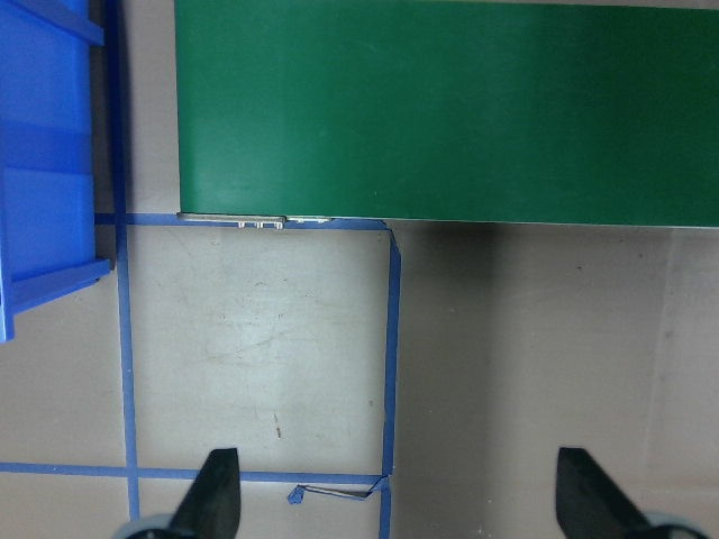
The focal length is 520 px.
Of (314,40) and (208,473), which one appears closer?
(208,473)

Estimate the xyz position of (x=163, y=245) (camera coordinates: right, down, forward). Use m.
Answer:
(-0.175, -0.023, 0.458)

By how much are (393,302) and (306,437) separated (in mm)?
152

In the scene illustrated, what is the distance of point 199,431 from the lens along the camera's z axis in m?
0.486

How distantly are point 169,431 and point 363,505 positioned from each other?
0.643 feet

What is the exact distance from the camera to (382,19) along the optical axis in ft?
1.178

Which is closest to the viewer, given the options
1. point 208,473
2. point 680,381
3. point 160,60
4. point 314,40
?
point 208,473

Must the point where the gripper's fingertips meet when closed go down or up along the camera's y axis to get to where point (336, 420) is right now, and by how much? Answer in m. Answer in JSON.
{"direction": "down", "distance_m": 0.080}

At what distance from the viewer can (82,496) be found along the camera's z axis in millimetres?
499

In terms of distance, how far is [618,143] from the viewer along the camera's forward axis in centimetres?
37.0

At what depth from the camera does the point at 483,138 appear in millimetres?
371

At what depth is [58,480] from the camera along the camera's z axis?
497mm

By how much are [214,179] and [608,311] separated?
0.351 meters

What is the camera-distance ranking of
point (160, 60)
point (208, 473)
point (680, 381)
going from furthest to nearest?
point (680, 381), point (160, 60), point (208, 473)

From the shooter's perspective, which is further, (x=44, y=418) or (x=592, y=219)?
(x=44, y=418)

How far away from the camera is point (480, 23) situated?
359 mm

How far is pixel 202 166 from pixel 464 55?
20.1 centimetres

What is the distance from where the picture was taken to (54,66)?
380 mm

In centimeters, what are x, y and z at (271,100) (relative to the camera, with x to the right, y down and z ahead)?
(-6.4, -12.1, 36.9)

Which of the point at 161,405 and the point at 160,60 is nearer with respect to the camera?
the point at 160,60

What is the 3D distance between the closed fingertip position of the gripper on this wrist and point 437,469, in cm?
35.7

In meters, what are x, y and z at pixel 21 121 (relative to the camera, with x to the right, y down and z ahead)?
(-0.229, -0.101, 0.348)

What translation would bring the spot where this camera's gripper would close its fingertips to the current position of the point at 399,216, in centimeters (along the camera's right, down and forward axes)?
(1.4, -9.8, 21.8)

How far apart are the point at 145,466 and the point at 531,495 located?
1.202 feet

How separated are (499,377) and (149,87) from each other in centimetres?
39.5

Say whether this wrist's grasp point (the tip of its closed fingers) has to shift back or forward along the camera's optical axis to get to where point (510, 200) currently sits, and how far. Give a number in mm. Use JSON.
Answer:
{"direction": "forward", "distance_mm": 216}

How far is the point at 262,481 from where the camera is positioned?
0.493 metres
